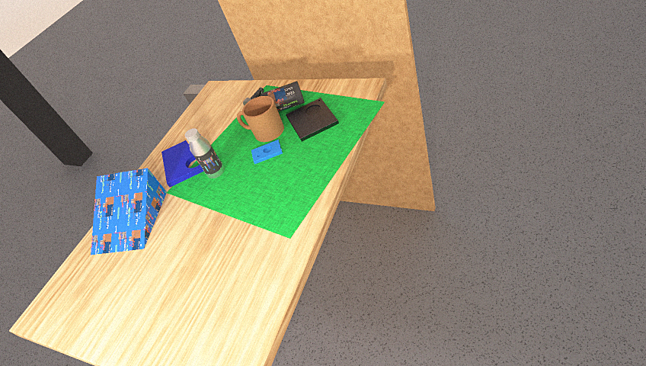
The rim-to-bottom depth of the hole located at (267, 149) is 0.7 centimetres.
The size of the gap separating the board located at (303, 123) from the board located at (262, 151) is 4.7 centimetres.
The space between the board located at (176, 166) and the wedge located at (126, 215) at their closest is 1.4 centimetres.
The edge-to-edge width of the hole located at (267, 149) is 2.3 centimetres.
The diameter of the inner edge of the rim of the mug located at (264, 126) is 7.2 centimetres.
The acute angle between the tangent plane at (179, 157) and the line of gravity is 90°.
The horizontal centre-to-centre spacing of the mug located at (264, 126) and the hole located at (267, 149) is 7.9 centimetres.
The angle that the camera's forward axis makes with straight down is 46°.
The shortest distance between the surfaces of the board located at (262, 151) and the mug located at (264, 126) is 1.7 centimetres.
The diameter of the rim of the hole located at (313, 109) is 3.9 centimetres.
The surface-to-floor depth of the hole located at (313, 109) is 0.4 centimetres.
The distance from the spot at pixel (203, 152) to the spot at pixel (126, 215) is 22.5 centimetres.
